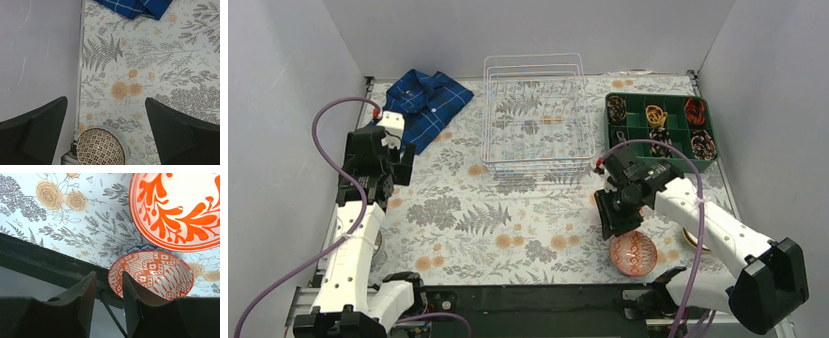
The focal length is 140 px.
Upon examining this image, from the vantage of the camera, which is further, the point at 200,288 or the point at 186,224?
the point at 200,288

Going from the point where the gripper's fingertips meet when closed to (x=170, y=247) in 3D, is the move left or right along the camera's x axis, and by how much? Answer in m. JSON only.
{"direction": "right", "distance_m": 0.067}

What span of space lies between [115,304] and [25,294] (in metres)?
0.298

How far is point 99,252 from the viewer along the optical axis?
250 mm

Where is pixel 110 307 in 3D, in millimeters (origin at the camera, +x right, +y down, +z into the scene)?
(2, 140, 374)

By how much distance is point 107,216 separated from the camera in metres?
0.200

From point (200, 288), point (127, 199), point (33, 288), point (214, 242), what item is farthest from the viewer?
point (33, 288)

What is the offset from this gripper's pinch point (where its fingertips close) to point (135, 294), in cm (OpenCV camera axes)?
(1.7, 0.4, -6.6)

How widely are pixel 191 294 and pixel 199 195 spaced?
203mm

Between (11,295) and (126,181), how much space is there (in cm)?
52.0

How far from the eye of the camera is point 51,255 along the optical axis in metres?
0.285

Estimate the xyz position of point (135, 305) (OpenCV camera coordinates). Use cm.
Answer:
(1.3, 2.6, 7.2)

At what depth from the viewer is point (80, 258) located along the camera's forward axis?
27.1cm

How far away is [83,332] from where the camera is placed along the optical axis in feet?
0.275

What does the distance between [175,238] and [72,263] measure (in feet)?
0.693

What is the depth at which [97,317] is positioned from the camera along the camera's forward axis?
1.436 feet

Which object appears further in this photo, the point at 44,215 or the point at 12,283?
the point at 12,283

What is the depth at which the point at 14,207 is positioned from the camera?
0.223m

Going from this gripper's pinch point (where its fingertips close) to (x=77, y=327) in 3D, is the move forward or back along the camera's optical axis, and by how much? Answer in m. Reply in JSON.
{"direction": "back", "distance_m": 0.080}

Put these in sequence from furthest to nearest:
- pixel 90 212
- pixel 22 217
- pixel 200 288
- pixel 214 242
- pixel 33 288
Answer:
1. pixel 33 288
2. pixel 200 288
3. pixel 22 217
4. pixel 90 212
5. pixel 214 242

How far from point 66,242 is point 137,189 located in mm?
171

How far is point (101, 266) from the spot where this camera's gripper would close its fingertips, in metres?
0.127

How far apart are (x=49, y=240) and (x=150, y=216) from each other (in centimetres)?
19.4

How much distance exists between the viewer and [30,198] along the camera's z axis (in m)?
0.206

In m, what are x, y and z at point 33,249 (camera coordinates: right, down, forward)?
(-0.161, -0.016, 0.283)

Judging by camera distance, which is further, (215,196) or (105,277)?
(105,277)

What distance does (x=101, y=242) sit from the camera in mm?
234
